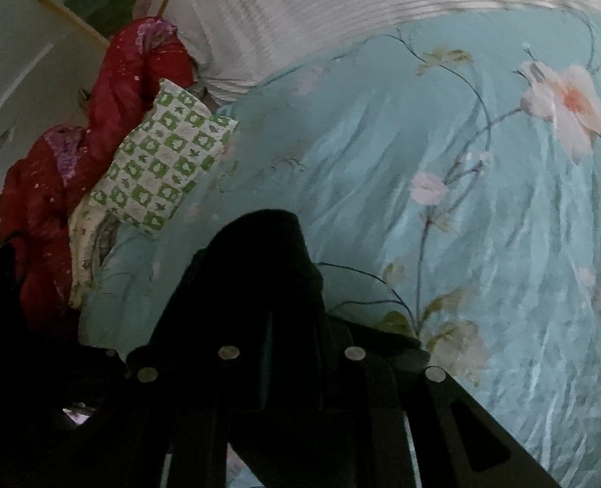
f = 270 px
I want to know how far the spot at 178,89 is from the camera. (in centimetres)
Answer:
45.6 centimeters
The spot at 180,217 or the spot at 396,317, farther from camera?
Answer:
the spot at 180,217
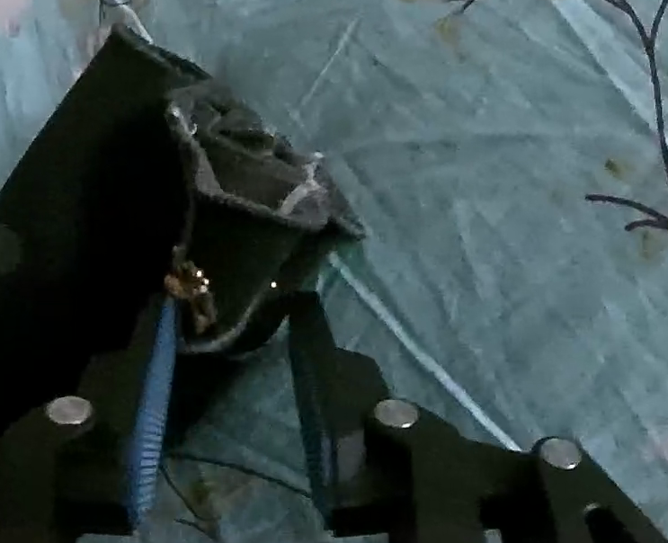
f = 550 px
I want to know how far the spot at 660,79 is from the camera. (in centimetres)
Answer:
10.6 centimeters
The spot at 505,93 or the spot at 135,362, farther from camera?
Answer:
the spot at 505,93
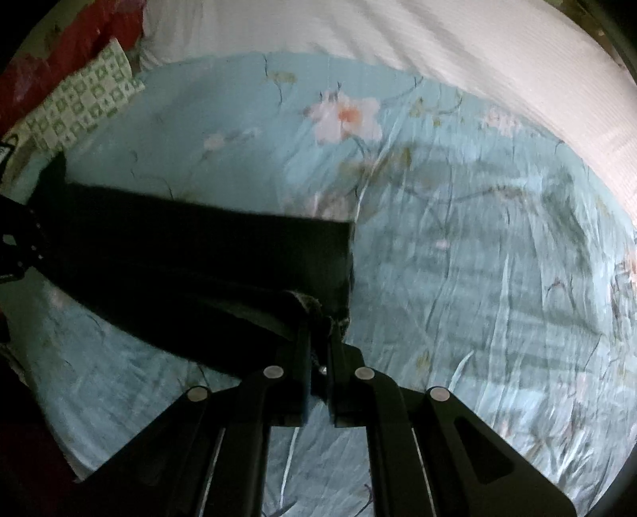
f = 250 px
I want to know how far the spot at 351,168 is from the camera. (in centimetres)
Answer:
23.9 centimeters
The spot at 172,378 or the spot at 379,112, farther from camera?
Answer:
the spot at 379,112
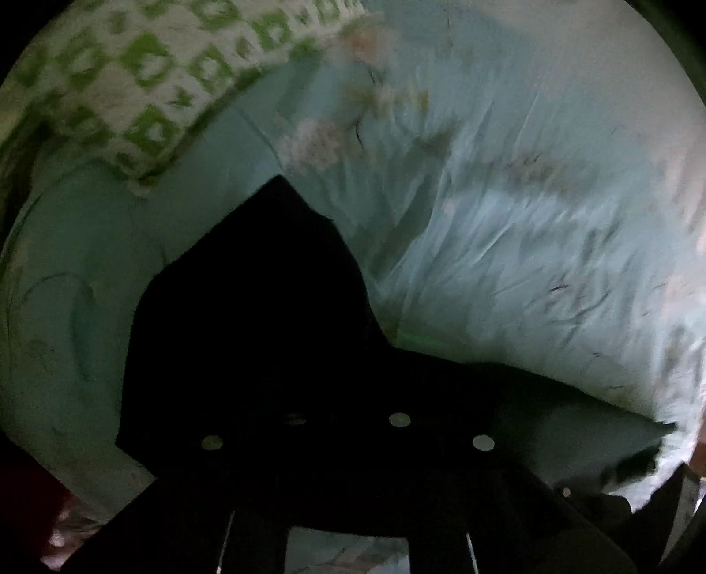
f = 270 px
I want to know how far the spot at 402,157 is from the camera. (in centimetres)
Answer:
20.5 centimeters
